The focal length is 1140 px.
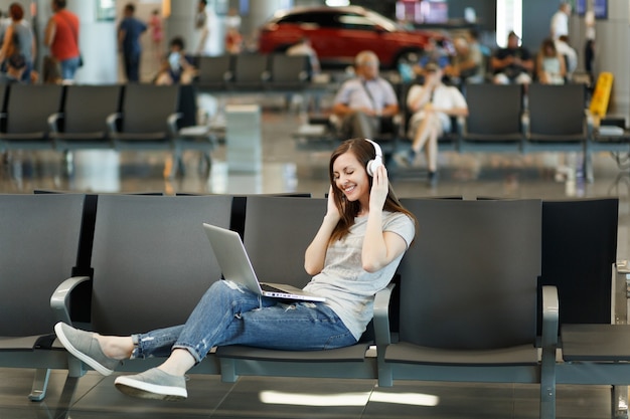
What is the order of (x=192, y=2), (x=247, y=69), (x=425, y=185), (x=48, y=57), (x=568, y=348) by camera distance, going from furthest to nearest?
(x=192, y=2) → (x=247, y=69) → (x=48, y=57) → (x=425, y=185) → (x=568, y=348)

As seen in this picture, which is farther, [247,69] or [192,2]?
[192,2]

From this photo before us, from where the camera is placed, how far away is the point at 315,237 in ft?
13.9

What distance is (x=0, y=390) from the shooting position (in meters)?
4.67

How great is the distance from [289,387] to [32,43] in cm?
1154

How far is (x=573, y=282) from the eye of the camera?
4230 millimetres

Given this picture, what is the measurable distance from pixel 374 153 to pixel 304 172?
23.1 feet

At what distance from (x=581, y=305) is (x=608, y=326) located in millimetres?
172

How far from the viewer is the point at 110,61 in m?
18.2

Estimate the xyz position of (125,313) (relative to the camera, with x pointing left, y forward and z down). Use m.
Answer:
(0.73, 4.41, 0.40)

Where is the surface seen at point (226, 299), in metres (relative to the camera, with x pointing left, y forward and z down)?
(0.30, 3.92, 0.31)

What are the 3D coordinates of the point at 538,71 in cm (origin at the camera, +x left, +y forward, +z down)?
(-292, 1493, -180)

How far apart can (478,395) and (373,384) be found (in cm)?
45

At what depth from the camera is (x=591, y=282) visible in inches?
166

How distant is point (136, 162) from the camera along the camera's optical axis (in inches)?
485

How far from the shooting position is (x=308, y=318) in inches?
157

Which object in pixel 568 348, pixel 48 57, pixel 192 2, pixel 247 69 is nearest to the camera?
pixel 568 348

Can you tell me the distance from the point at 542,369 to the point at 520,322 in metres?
0.34

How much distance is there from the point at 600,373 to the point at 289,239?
1282 mm

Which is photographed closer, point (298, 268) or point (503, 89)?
point (298, 268)

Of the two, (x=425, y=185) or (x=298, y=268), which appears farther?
(x=425, y=185)

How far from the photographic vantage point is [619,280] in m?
4.10

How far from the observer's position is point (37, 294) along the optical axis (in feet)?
14.6
